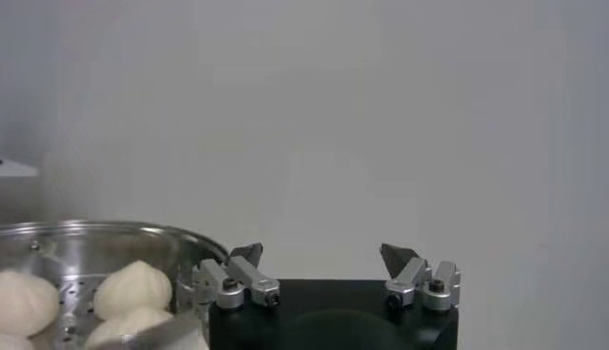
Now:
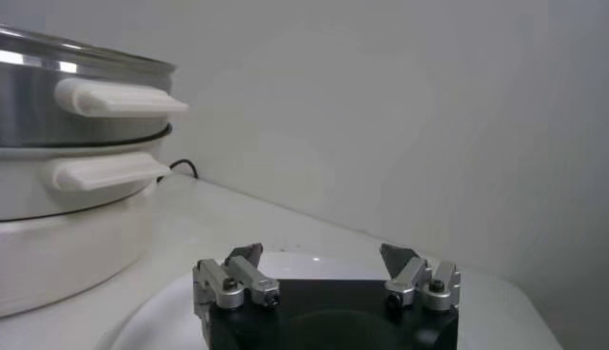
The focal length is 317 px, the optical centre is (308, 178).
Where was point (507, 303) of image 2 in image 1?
out of view
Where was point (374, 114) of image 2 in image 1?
[481, 292]
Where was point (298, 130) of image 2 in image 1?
hidden
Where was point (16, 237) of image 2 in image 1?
out of view
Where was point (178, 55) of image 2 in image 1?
[254, 205]
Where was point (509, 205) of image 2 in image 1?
out of view
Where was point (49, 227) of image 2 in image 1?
out of view
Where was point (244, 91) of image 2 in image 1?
[319, 248]
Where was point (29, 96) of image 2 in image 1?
out of view
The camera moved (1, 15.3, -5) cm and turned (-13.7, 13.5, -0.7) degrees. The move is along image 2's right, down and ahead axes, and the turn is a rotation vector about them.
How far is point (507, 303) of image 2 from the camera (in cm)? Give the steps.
Match in image 1: out of view, so can't triangulate
Estimated depth ≈ 44.9 cm
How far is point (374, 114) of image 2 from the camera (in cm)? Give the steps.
Match in image 1: (481, 292)
Lens distortion: small
Corrected for the turn = (481, 292) rotated by (13.7, -13.5, 0.7) degrees = (387, 207)
Shift in y = 207 - 114 = 93 px
Pixels from centre = 207 - 178 = 29 px
Depth = (focal length * move down - pixels from centre * move ahead) / shift = (317 * 15.3 - 29 * (-5)) / 93 = (4850.1 - (-145)) / 93 = 4995.1 / 93 = 53.7 cm
